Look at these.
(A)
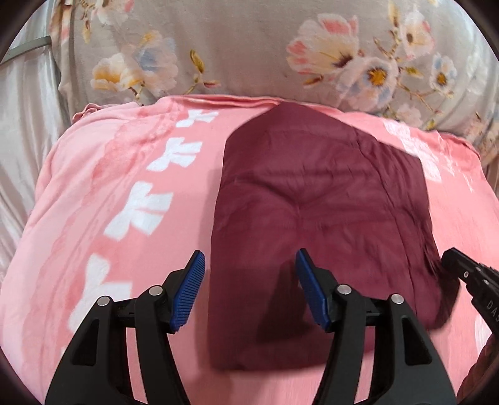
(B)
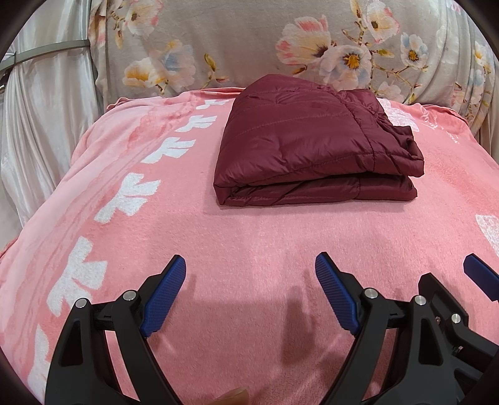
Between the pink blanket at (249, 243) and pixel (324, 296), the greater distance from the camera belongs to the pink blanket at (249, 243).
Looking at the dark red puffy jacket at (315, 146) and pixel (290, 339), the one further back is the dark red puffy jacket at (315, 146).
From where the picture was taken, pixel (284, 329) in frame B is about 10.8 centimeters away.
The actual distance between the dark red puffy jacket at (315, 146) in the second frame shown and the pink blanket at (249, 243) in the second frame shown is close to 10.6 centimeters.
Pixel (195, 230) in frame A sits 23.4 centimeters from the camera.
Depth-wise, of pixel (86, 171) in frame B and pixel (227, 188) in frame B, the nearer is pixel (227, 188) in frame B.
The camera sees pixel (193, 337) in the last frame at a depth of 10.6 centimeters.
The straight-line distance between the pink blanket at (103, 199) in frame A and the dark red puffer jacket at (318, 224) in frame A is 34.5 centimeters.
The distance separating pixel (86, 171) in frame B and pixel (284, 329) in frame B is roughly 51.7 centimeters.
